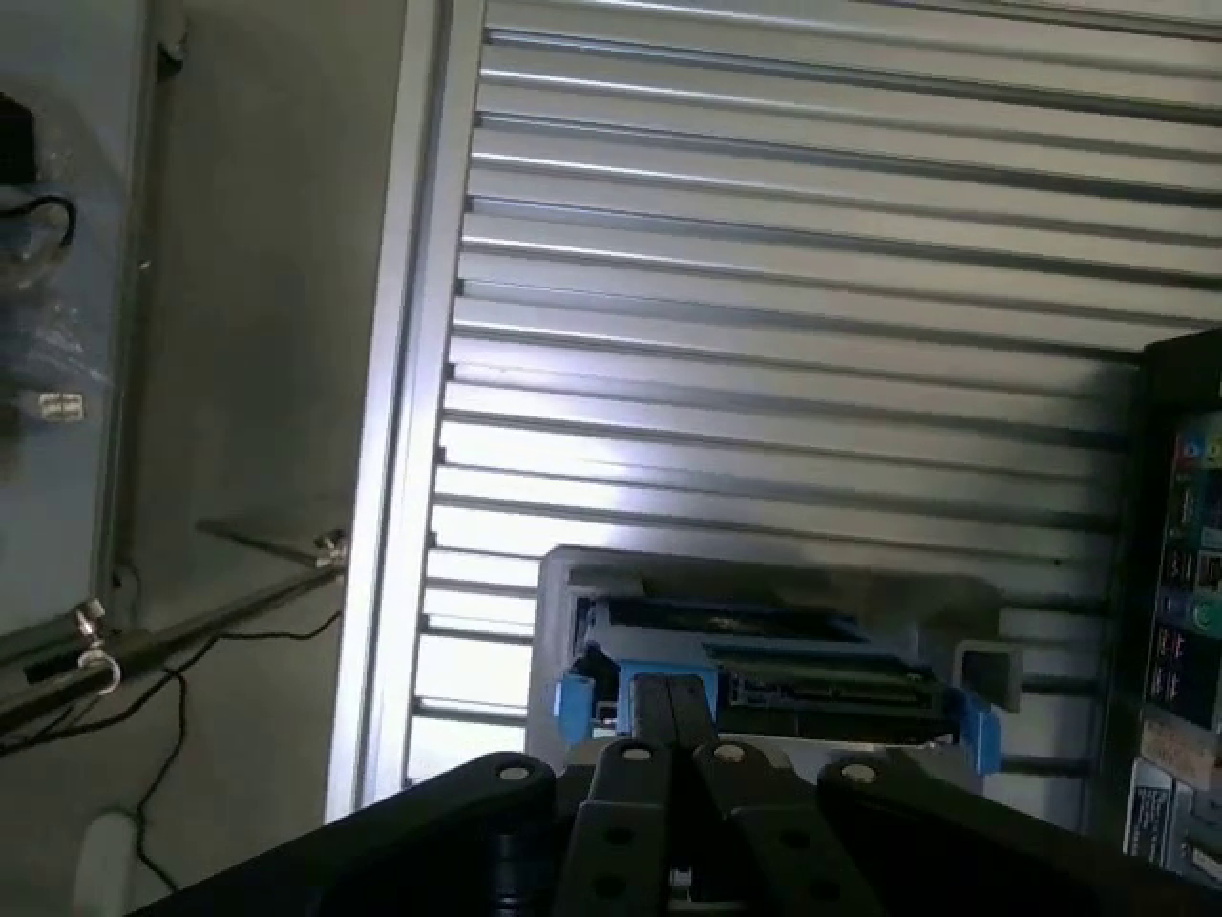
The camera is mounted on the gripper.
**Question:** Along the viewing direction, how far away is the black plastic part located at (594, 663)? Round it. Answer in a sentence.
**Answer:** Judging by eye, the black plastic part located at (594, 663) is 0.21 m from the camera.

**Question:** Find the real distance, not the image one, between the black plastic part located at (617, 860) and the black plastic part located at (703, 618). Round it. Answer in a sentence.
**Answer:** The direct distance between the black plastic part located at (617, 860) and the black plastic part located at (703, 618) works out to 0.22 m.

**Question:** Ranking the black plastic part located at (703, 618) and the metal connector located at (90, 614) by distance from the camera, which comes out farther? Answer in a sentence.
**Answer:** Between the black plastic part located at (703, 618) and the metal connector located at (90, 614), the greater distance from the camera belongs to the metal connector.

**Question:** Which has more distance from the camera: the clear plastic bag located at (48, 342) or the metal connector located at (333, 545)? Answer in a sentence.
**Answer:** Comparing the metal connector located at (333, 545) with the clear plastic bag located at (48, 342), the object at greater depth is the clear plastic bag.

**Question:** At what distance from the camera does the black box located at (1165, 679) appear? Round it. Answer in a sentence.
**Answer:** The depth at the black box located at (1165, 679) is 0.33 m.

